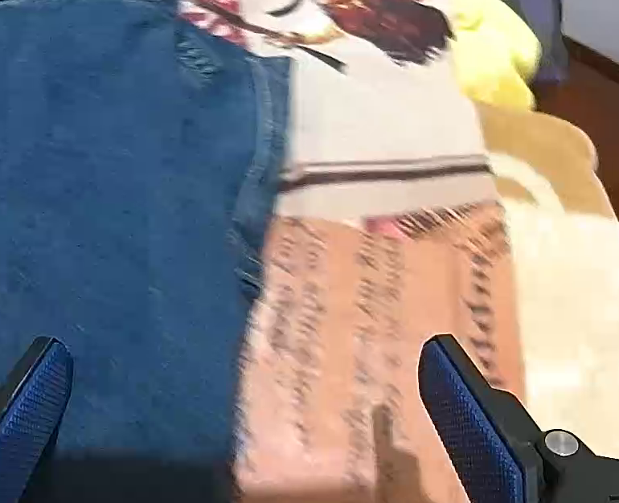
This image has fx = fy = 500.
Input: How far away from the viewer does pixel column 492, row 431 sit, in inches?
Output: 3.2 inches.
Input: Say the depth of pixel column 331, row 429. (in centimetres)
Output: 17.1 centimetres.
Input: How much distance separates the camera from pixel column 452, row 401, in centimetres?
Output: 10.0 centimetres.
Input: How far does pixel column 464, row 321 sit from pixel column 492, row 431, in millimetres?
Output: 123 millimetres.
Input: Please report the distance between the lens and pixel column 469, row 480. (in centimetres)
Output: 8.8 centimetres.
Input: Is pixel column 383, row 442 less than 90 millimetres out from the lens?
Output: Nope.
